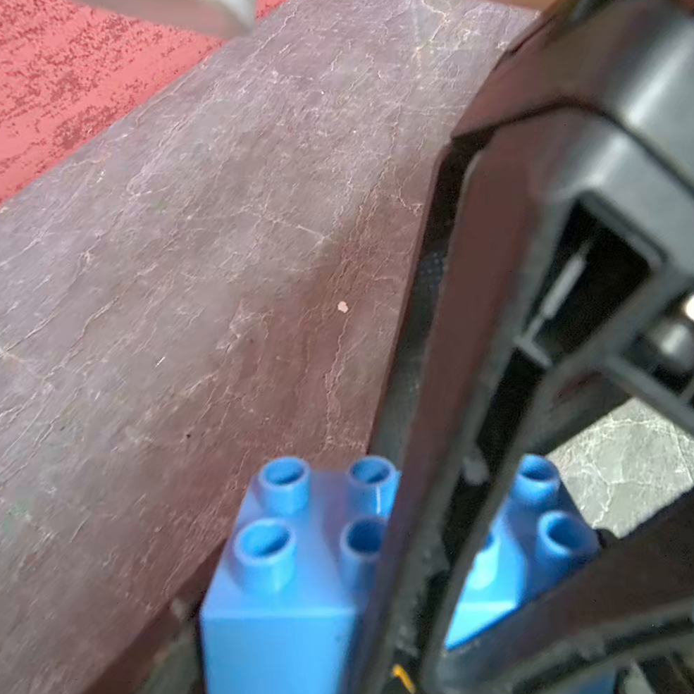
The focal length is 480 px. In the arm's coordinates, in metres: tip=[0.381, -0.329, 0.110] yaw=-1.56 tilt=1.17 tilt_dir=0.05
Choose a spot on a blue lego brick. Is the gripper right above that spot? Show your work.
Blue lego brick: pixel (287, 596)
Going straight down, the gripper lands at: (448, 625)
Gap right in the image ≈ -0.015 m
Gap up in the image ≈ -0.011 m (measured in the arm's xy plane; from this camera angle, the point appears above the landing spot)
Image right, in the arm's axes = (cos(yaw), sin(yaw)) = (cos(-1.56), sin(-1.56)) = (0.011, -1.000)
Image up, in the arm's axes = (-sin(yaw), cos(yaw)) = (1.000, 0.011)
Move = gap right × image right + gap up × image up = -0.015 × (0.011, -1.000) + (-0.011) × (1.000, 0.011) = (-0.011, 0.015) m
Target = tip + move = (0.381, -0.329) + (-0.011, 0.015) = (0.370, -0.314) m
Distance to move = √((-0.011)² + 0.015²) = 0.019 m
Lined up (within 0.02 m)? 0.019 < 0.02, so yes
